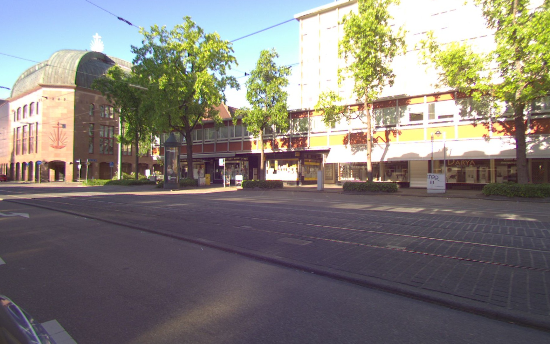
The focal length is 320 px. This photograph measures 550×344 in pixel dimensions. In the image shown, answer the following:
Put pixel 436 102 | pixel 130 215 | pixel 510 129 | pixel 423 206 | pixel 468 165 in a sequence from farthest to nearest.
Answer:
1. pixel 468 165
2. pixel 436 102
3. pixel 510 129
4. pixel 423 206
5. pixel 130 215

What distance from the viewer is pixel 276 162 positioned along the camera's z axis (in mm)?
37465

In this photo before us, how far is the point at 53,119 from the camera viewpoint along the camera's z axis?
54.6 meters

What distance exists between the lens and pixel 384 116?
28.3 metres

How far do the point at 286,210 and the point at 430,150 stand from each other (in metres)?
18.5

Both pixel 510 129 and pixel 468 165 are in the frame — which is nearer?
pixel 510 129

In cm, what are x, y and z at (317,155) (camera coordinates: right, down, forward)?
(520, -200, 3884)

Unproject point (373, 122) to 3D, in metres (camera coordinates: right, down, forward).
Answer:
(9.02, -4.38, 28.69)

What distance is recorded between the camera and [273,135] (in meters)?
35.1

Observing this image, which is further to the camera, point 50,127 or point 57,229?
point 50,127

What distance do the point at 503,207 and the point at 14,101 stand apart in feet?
269

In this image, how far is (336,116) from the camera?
31.0 metres

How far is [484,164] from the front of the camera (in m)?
29.5

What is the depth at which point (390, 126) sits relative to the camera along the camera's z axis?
106 ft

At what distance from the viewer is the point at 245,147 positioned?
37406 millimetres

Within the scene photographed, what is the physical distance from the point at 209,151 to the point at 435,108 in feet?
86.6

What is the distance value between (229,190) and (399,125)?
16.1 metres

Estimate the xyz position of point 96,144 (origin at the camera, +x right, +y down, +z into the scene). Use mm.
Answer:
(-32779, -4894, 58606)

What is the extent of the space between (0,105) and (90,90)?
33661 mm

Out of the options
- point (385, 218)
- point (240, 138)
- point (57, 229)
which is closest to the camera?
point (57, 229)

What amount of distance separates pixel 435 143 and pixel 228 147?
2301 centimetres

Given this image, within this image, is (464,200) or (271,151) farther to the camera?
(271,151)

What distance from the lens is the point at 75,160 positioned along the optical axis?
55.6 meters
